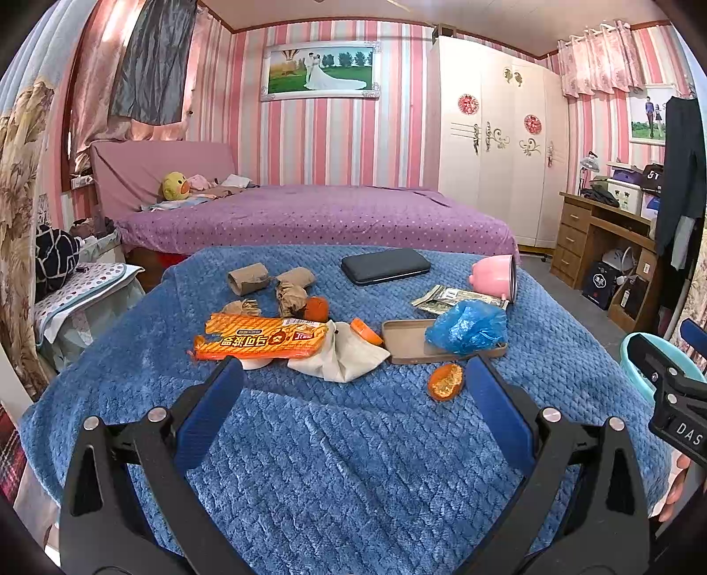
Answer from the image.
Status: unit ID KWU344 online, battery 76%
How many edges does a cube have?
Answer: Twelve edges
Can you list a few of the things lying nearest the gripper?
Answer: Orange wrapper, crumpled bag, tray, pink cup, black case
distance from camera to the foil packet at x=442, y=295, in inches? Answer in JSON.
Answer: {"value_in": 15.6}
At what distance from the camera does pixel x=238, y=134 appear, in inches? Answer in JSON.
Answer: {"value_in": 103.4}
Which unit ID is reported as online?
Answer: The unit ID is KWU344.
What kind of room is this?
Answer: It looks like a bedroom.
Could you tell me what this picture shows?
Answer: Two gripper arms reach toward a blue quilted cover scattered with wrappers, cardboard tubes and other odds and ends, with furniture behind.
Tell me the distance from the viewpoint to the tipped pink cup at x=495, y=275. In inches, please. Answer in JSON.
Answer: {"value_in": 14.6}
